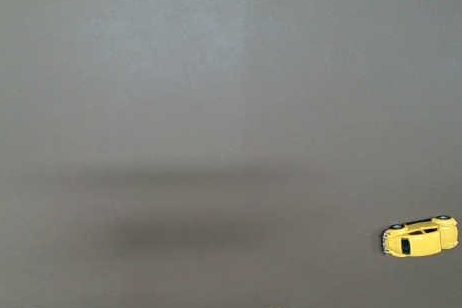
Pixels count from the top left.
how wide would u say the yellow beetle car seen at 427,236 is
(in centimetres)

Around 5.0 cm

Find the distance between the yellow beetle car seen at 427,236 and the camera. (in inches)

Around 21.7 in

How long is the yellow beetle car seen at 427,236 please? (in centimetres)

Around 10.7 cm

